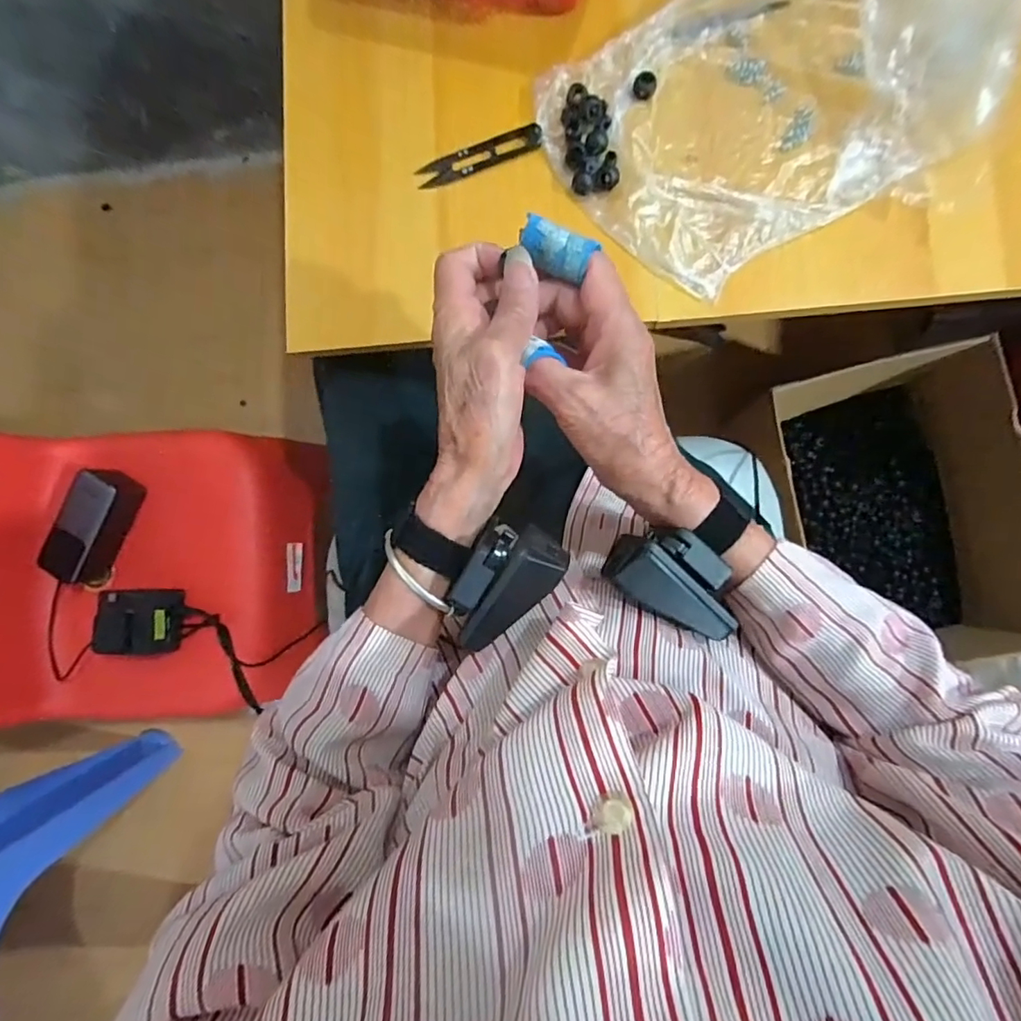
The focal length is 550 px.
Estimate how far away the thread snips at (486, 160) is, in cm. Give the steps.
Edge pixels: (419, 185), (542, 137)
Physical size ≈ 10.5 cm
Size in pixels = √((542 − 419)² + (185 − 137)²) = 132 px
Distance from the camera = focal length × physical size / size in pixels = 550 × 10.5 / 132 = 43.8 cm
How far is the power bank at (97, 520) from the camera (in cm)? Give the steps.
Edge pixels: (117, 470), (65, 584)
Physical size ≈ 14.9 cm
Size in pixels = √((117 − 65)² + (584 − 470)²) = 125 px
Distance from the camera = focal length × physical size / size in pixels = 550 × 14.9 / 125 = 65.6 cm
